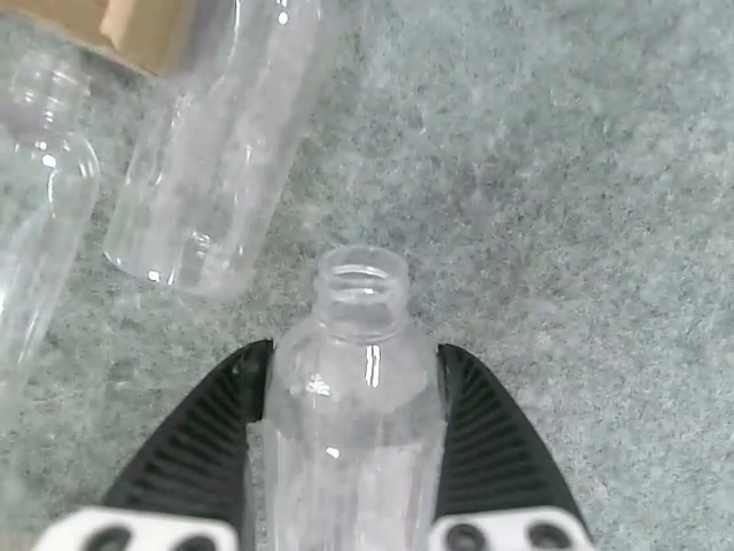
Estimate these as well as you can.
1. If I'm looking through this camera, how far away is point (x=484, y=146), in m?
0.187 meters
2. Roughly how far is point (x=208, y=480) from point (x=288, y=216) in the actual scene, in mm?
108 millimeters
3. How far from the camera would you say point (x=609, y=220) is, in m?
0.201 meters
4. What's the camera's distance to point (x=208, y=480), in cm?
8.9 centimeters
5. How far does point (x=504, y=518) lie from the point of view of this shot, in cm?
7.9 centimeters
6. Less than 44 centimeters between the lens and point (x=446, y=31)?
Yes
